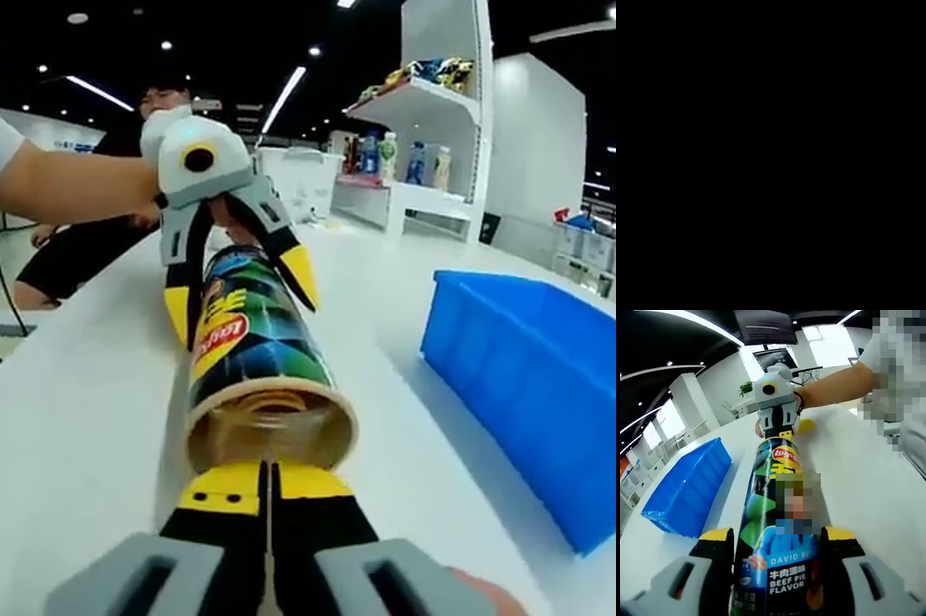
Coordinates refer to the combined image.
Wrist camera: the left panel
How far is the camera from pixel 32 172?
0.252 metres

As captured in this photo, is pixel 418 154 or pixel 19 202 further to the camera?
pixel 418 154

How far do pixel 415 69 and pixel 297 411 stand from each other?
47.25 inches

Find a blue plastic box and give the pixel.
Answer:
[564,380]

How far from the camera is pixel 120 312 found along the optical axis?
0.280 metres

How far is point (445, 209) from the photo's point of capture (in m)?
0.979

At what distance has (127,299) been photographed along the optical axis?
0.310m

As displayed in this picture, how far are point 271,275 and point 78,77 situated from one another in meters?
5.614

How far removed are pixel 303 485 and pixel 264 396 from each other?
0.127ft

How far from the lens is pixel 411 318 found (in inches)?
13.75

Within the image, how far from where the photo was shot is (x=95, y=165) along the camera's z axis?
0.279 metres

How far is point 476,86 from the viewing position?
83.0cm

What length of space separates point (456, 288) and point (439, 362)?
0.062 meters

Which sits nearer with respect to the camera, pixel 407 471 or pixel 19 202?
pixel 407 471

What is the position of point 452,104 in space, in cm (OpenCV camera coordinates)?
(51.3, -68.8, 86.0)

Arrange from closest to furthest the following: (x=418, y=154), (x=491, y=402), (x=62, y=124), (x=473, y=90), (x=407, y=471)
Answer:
1. (x=407, y=471)
2. (x=491, y=402)
3. (x=473, y=90)
4. (x=418, y=154)
5. (x=62, y=124)

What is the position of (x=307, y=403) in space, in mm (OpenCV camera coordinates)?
(0, 37, 121)

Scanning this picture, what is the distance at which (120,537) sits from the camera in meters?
0.091
